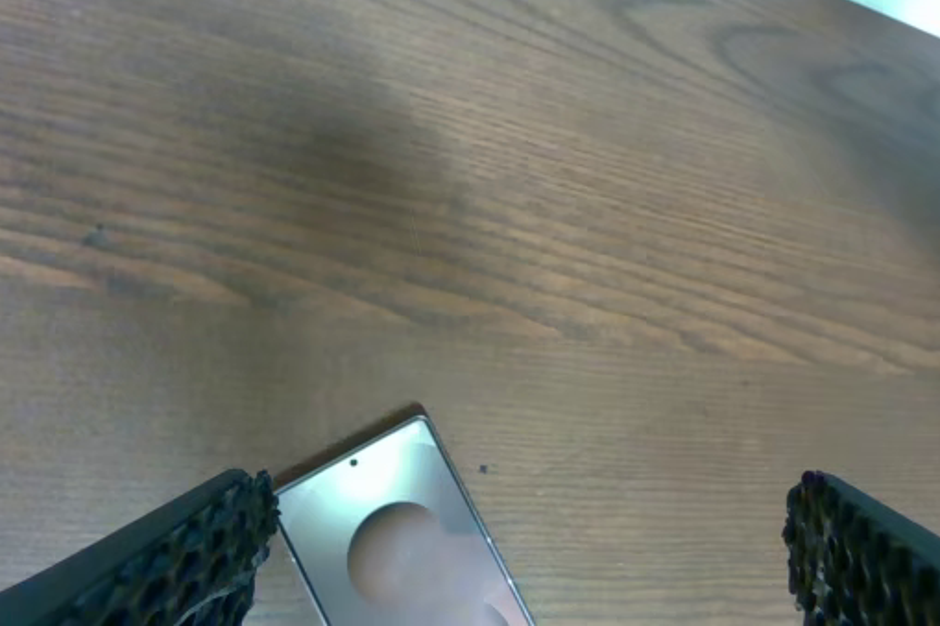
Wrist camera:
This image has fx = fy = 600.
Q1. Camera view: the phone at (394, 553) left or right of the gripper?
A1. Hmm, left.

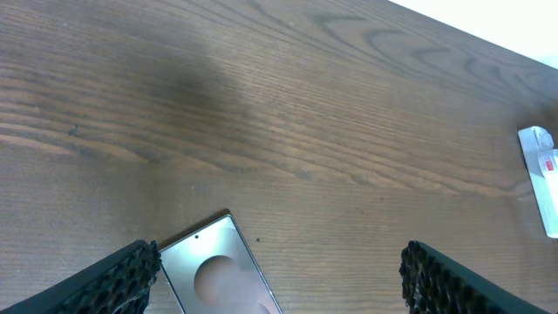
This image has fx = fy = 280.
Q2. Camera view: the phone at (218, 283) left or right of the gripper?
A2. Hmm, left.

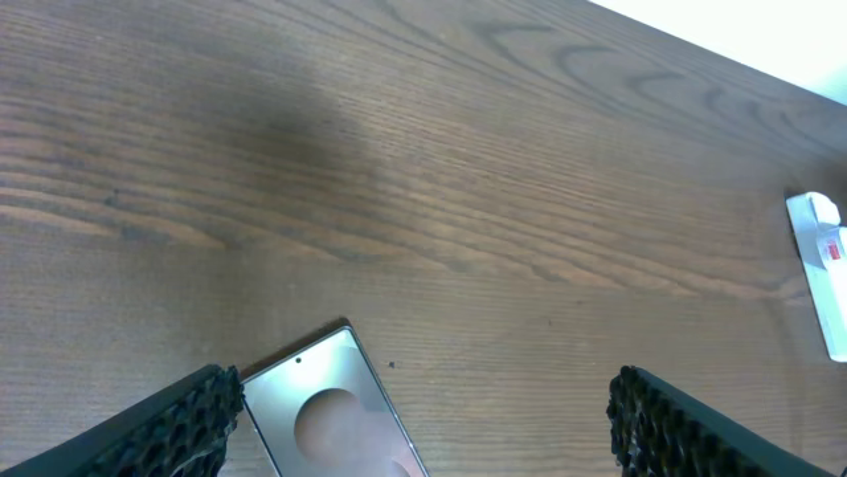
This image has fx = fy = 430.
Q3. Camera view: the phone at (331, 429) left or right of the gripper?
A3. Hmm, left.

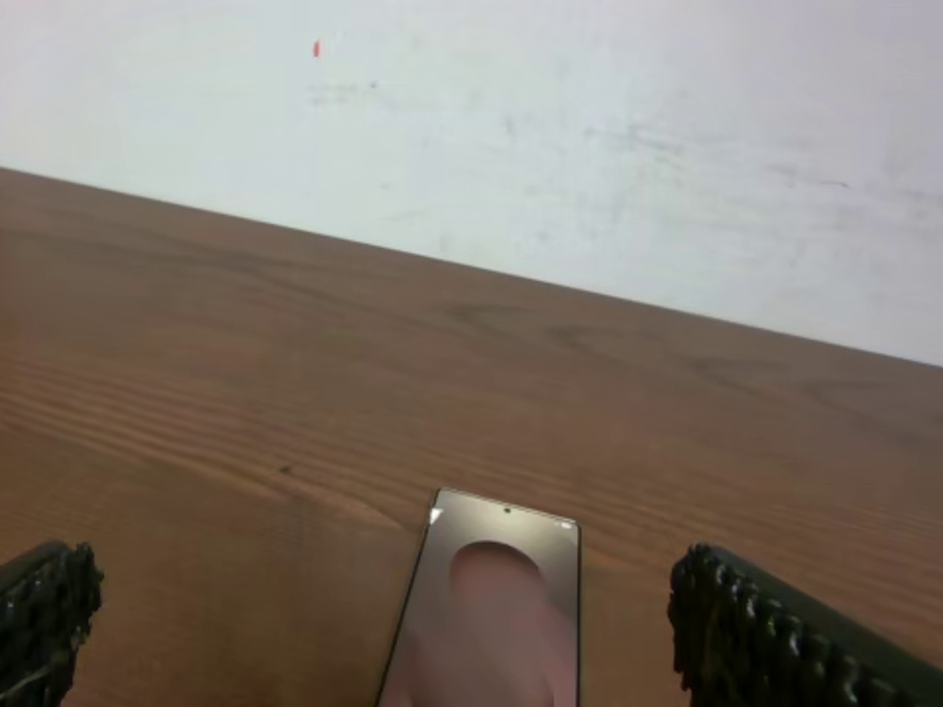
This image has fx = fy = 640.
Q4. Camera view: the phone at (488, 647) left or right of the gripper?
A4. Hmm, right.

